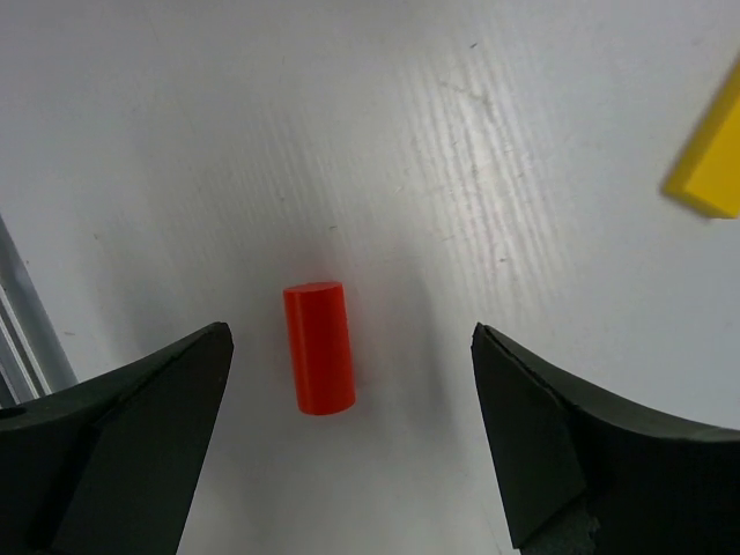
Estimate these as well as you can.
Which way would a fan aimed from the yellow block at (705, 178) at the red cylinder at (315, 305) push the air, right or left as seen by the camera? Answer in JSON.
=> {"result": "left"}
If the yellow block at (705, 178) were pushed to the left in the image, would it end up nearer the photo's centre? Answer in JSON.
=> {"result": "yes"}
